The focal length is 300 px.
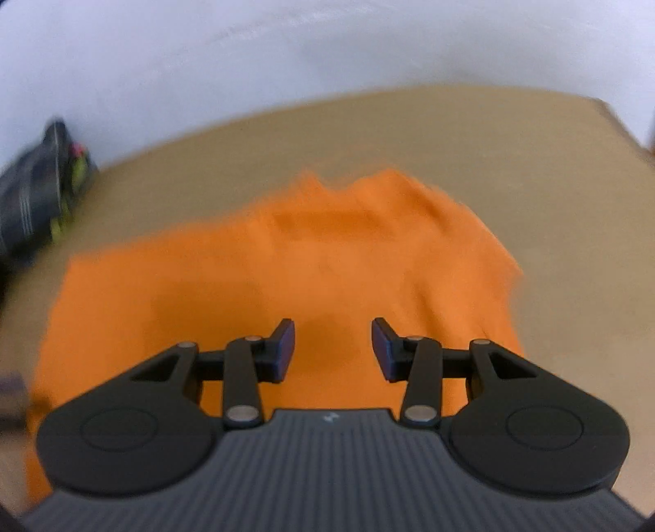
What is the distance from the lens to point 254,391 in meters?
0.07

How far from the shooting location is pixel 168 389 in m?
0.06

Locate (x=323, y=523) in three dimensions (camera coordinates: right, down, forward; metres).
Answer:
(-0.001, 0.035, 0.033)

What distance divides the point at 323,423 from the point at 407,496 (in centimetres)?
2.3

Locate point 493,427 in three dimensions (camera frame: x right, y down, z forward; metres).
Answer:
(0.032, 0.030, 0.050)

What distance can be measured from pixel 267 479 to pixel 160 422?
2.6 centimetres

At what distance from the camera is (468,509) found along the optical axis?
3.3 cm

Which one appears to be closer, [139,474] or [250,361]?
[139,474]

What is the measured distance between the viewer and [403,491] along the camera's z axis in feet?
0.13

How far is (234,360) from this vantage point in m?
0.08

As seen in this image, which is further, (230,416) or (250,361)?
(250,361)

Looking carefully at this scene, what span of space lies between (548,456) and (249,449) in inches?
2.23

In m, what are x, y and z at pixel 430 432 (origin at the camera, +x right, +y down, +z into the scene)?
(0.019, 0.030, 0.052)

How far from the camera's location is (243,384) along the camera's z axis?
0.07m

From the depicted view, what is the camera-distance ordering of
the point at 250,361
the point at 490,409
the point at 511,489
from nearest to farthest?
1. the point at 511,489
2. the point at 490,409
3. the point at 250,361

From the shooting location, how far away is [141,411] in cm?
5.1

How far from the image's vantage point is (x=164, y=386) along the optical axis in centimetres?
6.2

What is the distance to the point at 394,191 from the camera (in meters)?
0.32

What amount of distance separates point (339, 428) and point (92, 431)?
5.2 centimetres

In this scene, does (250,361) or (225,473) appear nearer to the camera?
(225,473)

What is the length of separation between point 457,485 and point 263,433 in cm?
3.6

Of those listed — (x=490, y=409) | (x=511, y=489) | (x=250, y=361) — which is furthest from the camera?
(x=250, y=361)

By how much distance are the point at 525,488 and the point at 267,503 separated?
0.139 feet
